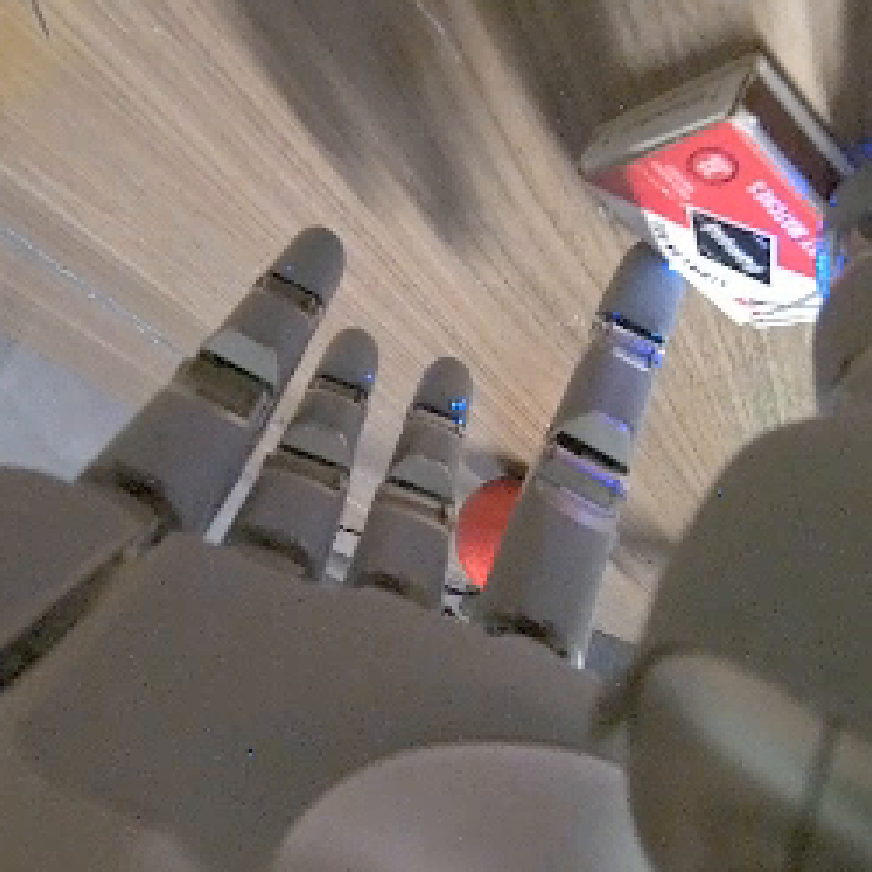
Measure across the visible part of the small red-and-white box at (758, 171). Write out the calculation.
Physical span ≈ 3.6 cm
Opposite edges: (669, 261), (815, 115)
Apparent span = √((815 - 669)² + (261 - 115)²) = 206 px
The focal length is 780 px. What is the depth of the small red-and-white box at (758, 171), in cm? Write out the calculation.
Distance from the camera = focal length · physical span / apparent span = 780 · 3.6 / 206 = 13.6 cm
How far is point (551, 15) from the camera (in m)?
0.131
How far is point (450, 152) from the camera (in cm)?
17.7
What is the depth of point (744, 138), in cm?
12.2
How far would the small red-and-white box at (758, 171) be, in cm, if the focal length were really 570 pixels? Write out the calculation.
Distance from the camera = focal length · physical span / apparent span = 570 · 3.6 / 206 = 10.0 cm
